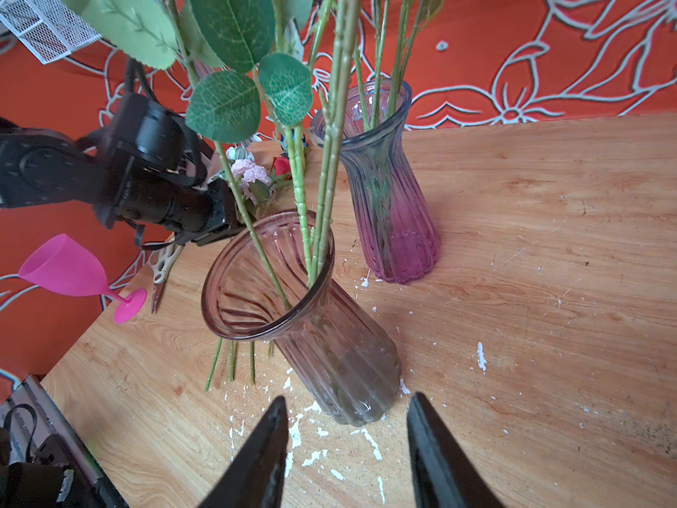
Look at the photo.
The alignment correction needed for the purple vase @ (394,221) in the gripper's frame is 0.049m to the right and 0.035m down.
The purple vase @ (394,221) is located 0.256m from the end effector's fingertips.
